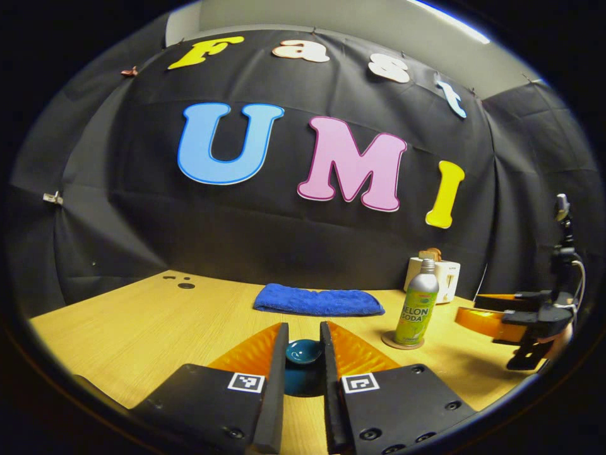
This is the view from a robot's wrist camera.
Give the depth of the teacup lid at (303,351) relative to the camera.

That's 10 cm.

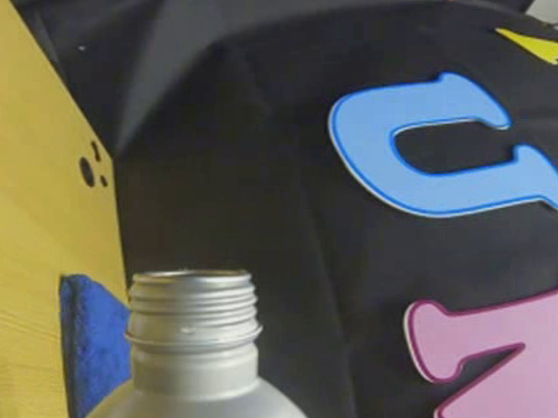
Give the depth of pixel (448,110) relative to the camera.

That's 58 cm.

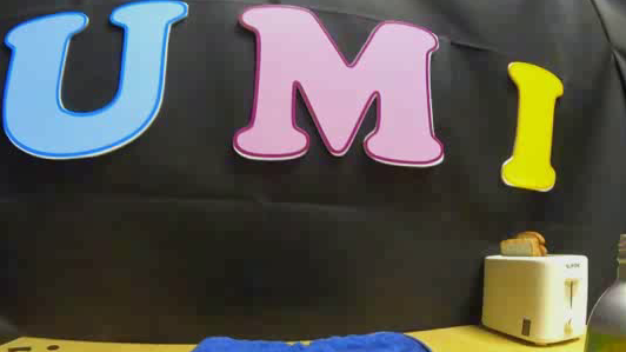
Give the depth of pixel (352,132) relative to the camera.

That's 60 cm.

